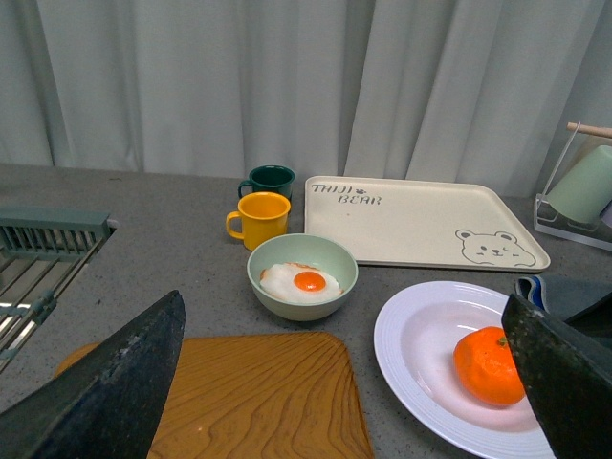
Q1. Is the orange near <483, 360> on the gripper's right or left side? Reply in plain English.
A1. In this image, the orange near <483, 360> sits on the gripper's right.

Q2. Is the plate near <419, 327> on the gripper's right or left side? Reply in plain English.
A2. In this image, the plate near <419, 327> sits on the gripper's right.

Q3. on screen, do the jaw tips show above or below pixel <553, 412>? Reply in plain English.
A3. In the 2D image, the jaw tips are above pixel <553, 412>.

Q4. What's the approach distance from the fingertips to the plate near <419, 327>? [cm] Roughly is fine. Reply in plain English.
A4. The axial distance from the jaws to the plate near <419, 327> is 25 cm.

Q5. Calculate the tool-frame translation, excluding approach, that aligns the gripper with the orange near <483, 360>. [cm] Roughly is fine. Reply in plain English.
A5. To line the gripper up with the orange near <483, 360> in its own frame, it should move 16 cm right and 22 cm down.

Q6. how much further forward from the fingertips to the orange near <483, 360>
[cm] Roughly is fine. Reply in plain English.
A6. Along where the gripper points, the separation between its tips and the orange near <483, 360> is 17 cm.

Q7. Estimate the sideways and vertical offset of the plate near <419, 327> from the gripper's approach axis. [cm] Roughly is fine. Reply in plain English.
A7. The alignment correction needed for the plate near <419, 327> in the tool frame is 12 cm right and 25 cm down.

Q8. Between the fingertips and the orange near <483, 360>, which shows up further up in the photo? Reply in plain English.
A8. The fingertips are further up in the photo.

